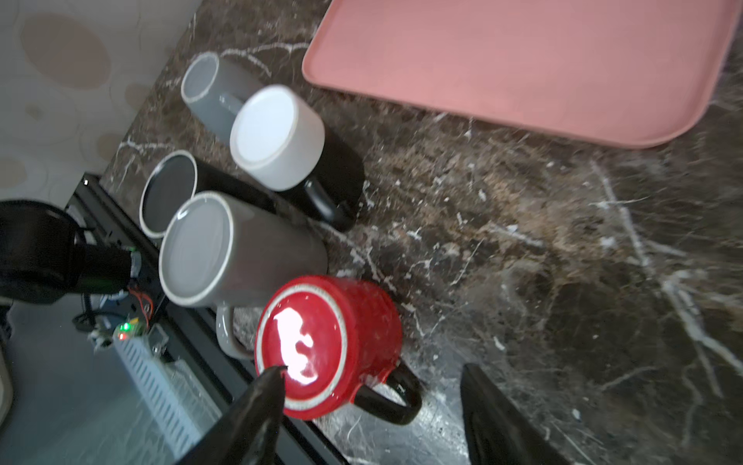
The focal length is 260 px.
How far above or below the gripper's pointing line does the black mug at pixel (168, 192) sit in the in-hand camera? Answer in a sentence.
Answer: Move 0.008 m up.
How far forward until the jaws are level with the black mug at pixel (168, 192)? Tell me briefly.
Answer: Close to 0.172 m.
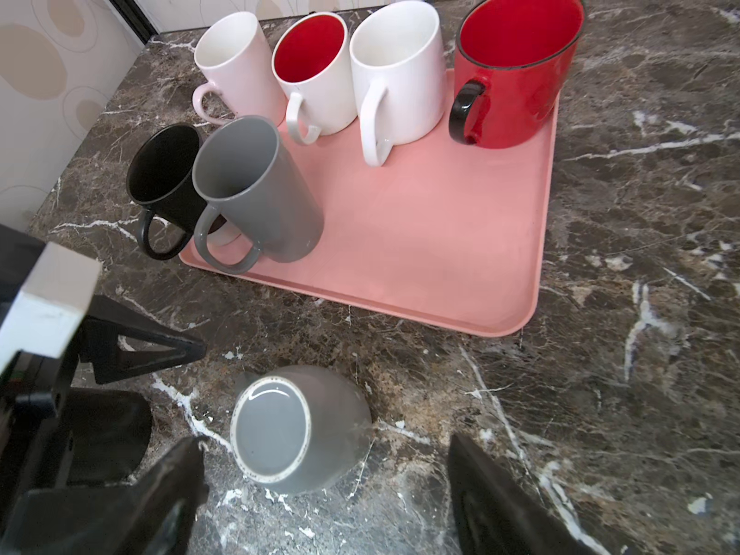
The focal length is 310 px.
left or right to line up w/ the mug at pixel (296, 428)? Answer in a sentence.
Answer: I'm going with left.
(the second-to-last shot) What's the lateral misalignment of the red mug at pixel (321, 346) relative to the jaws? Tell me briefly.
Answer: Close to 0.028 m to the left.
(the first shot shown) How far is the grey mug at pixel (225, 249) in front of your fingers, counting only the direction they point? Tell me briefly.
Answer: About 0.087 m, forward only.
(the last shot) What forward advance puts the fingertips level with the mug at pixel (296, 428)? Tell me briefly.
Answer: Estimated 0.057 m.
